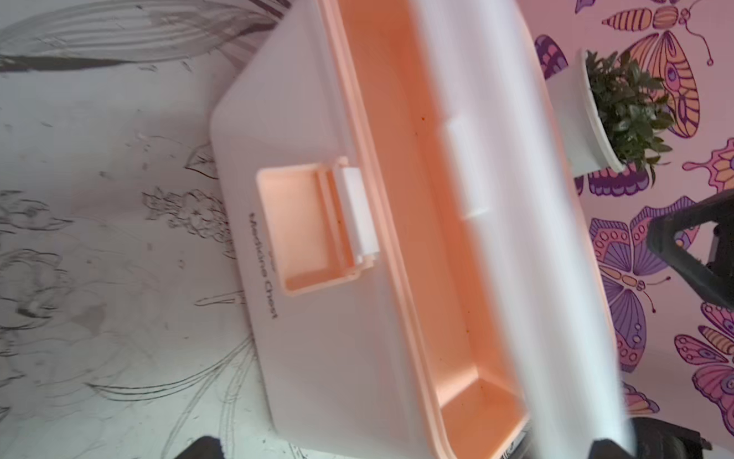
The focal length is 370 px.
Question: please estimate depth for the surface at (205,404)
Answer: about 8.0in

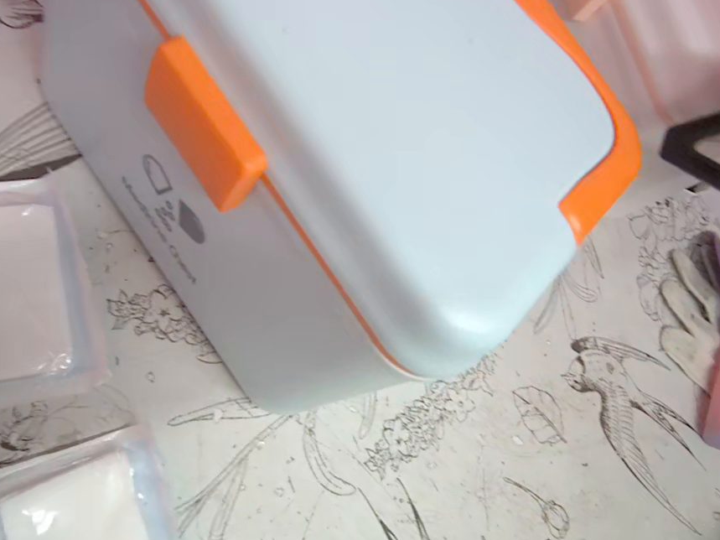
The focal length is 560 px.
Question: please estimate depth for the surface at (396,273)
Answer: about 6.6in

